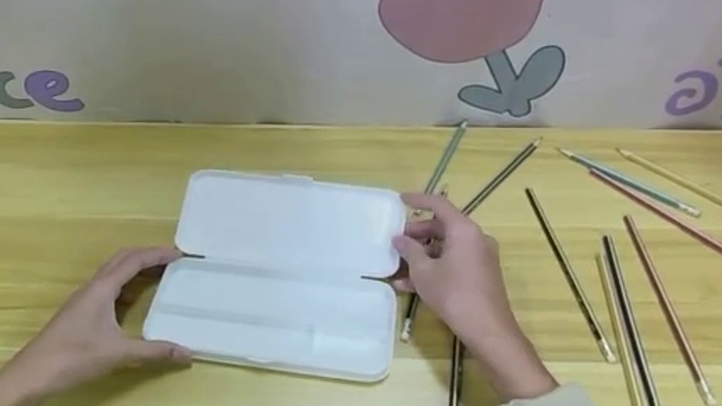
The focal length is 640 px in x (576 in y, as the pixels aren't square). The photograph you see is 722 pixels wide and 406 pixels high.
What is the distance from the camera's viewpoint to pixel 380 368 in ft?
1.755

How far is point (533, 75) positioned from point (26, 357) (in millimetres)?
528

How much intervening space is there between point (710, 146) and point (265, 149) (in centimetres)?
47.1

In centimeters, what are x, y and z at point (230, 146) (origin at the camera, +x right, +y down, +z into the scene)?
(-14.0, -6.7, 68.2)

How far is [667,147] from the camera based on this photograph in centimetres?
70.2

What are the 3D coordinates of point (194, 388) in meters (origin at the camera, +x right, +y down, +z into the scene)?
(-0.131, 0.159, 0.523)

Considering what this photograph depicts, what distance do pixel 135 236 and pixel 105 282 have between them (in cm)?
10.1

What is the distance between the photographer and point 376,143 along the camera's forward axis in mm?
694

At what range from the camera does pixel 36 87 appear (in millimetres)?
634

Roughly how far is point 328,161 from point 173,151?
165mm

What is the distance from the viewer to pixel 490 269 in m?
0.512

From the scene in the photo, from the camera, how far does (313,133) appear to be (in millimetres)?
699

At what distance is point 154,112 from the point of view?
673 millimetres

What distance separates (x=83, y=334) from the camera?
470 millimetres

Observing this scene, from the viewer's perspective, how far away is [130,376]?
0.528 metres

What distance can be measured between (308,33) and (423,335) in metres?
0.316

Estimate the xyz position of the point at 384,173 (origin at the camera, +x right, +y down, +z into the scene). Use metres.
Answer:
(0.023, -0.034, 0.659)

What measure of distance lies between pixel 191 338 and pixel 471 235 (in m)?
0.240
